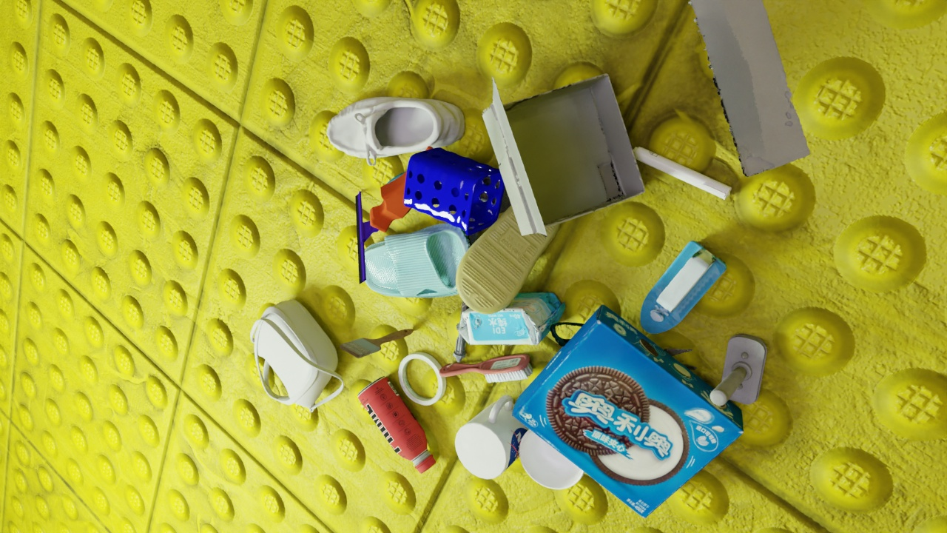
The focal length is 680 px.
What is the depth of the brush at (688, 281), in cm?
86.6
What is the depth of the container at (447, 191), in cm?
94.6
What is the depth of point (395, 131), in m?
1.02
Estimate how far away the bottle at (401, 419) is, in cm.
118.5
